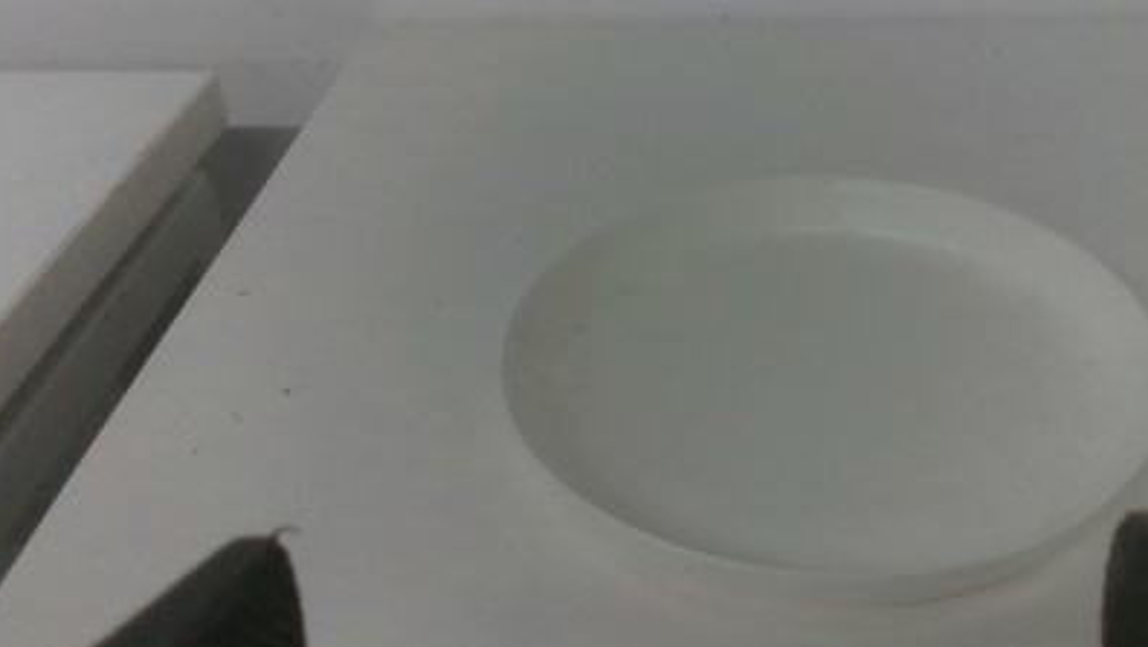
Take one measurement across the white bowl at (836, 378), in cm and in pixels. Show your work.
True span ~ 18.4 cm
Edge pixels: (532, 288), (1141, 466)
Span in the image = sqrt((1141 - 532)**2 + (466 - 288)**2) = 634 px
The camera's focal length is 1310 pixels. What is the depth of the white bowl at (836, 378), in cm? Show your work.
Depth = focal length * true span / span in the image = 1310 * 18.4 / 634 = 38.0 cm
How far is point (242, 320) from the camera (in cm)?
42.9
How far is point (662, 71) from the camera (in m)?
0.575
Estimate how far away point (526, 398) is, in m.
0.373
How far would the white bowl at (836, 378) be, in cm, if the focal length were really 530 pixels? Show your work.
Depth = focal length * true span / span in the image = 530 * 18.4 / 634 = 15.4 cm
